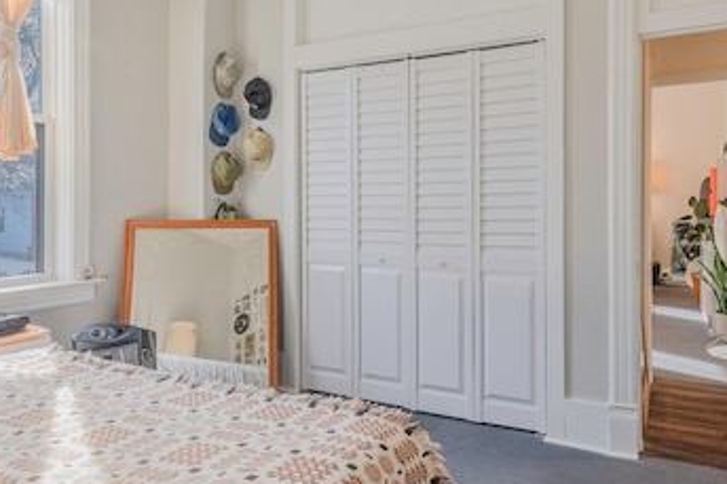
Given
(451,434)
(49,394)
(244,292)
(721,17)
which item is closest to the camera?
(49,394)

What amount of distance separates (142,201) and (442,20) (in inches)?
80.8

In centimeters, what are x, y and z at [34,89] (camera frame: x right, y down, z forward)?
(-168, -79, 295)

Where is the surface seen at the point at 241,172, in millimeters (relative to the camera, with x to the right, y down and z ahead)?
(-767, -458, 3625)

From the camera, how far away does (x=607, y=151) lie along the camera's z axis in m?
2.54

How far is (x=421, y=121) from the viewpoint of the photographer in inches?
120

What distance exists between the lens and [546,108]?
268cm

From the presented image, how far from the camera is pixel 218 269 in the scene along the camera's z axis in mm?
3435

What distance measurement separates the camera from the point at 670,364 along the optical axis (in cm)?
408

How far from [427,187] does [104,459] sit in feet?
7.33

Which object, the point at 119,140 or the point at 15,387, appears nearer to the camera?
the point at 15,387

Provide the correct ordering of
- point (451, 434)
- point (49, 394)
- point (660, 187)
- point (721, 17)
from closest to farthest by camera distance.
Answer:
point (49, 394) → point (721, 17) → point (451, 434) → point (660, 187)

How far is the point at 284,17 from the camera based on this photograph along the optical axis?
3424 millimetres

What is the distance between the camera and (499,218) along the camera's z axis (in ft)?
9.44

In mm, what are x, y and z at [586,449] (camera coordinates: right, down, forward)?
(1063, 972, 2675)

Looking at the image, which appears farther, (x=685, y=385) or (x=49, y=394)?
(x=685, y=385)

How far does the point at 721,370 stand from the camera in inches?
151

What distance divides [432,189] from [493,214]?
37 centimetres

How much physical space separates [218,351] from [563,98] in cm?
237

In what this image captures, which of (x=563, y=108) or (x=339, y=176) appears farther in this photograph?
(x=339, y=176)

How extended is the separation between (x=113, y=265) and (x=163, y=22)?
1512 mm

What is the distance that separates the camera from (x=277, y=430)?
1.23m

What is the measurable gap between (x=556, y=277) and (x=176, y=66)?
259 centimetres
